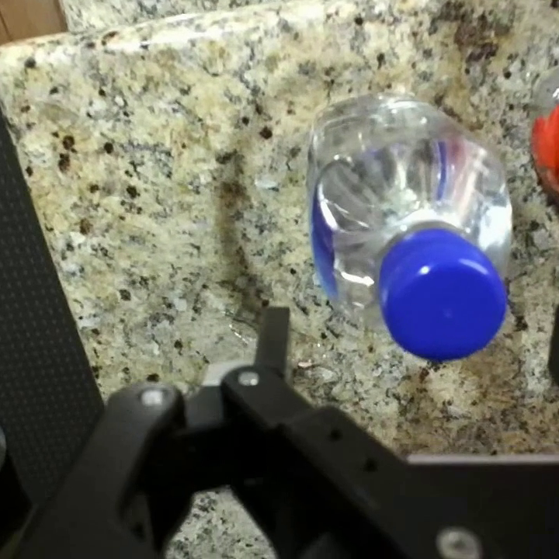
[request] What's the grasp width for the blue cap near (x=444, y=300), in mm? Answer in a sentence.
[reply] The blue cap near (x=444, y=300) measures 28 mm across.
